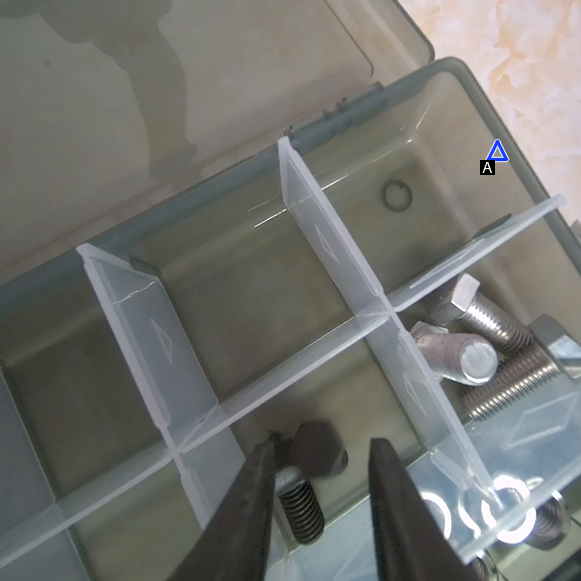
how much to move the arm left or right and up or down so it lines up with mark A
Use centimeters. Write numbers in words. Right seven centimetres, then up seven centimetres
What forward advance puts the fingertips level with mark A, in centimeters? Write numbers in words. Seven centimetres
